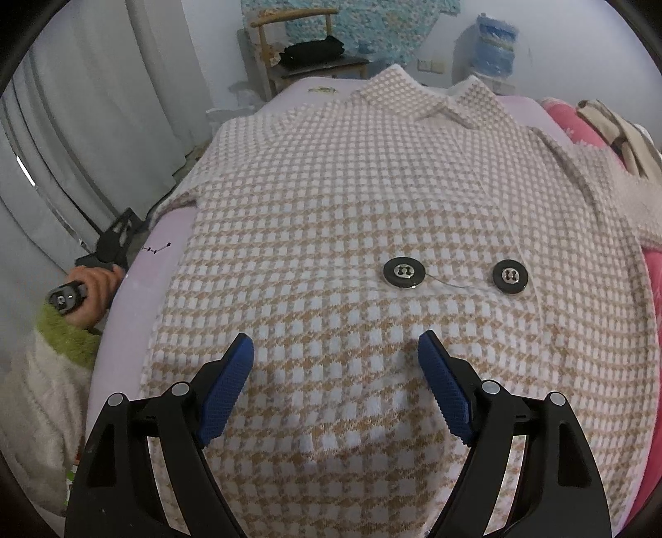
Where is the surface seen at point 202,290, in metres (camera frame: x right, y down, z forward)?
(-0.092, 0.011, 0.155)

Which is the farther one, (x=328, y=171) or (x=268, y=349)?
(x=328, y=171)

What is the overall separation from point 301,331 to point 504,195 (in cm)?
19.5

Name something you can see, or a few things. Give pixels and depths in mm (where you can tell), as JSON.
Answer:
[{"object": "lilac bed", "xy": [137, 286], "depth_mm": 178}, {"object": "large tan-and-white houndstooth coat", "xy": [352, 232], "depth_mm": 169}, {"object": "wooden chair", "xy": [324, 68], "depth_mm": 737}, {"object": "pink blanket", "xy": [579, 124]}]

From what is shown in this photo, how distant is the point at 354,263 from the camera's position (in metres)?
0.155

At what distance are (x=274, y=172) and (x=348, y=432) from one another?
0.677 feet

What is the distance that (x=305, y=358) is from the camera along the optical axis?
0.383ft

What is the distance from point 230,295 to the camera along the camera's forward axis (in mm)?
150

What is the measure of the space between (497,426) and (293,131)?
30.3 centimetres

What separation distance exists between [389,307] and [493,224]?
10.7cm

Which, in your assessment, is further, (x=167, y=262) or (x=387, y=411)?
(x=167, y=262)

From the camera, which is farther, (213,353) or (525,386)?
(213,353)

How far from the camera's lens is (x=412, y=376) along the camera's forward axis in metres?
0.092

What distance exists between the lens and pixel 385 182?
0.192 metres

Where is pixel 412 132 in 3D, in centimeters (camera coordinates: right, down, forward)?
(8.1, -15.5, 24.0)

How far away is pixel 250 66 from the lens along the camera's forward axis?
1.117 m

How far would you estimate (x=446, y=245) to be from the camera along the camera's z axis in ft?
0.503

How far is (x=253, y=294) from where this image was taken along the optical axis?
0.485 ft
